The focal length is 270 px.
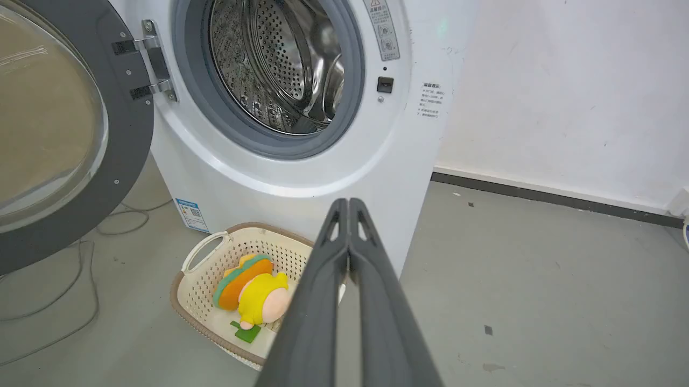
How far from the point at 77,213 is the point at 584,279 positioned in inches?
44.73

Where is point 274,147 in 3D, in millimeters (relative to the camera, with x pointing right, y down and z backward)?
(-134, -86, -513)

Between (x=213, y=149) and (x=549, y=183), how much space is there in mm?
1045

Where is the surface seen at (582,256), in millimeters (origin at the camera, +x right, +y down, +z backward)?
(703, 192, -749)

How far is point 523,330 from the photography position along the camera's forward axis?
1.896 ft

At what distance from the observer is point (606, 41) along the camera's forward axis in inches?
24.98

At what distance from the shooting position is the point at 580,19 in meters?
0.626

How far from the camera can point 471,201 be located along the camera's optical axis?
0.936 metres

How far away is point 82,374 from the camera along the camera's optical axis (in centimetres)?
46.8

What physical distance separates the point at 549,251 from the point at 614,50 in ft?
1.860

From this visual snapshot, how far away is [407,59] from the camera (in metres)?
0.351

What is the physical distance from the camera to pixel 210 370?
49.3 cm

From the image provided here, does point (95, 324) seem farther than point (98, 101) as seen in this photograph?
Yes

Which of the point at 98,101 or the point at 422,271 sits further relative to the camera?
the point at 422,271

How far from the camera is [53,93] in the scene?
1.124 feet

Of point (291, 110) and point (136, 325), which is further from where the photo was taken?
point (291, 110)

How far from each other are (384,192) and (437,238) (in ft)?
1.339

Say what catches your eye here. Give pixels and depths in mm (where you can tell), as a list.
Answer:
- loose cable (79, 271)
- white wall (565, 108): 750 mm
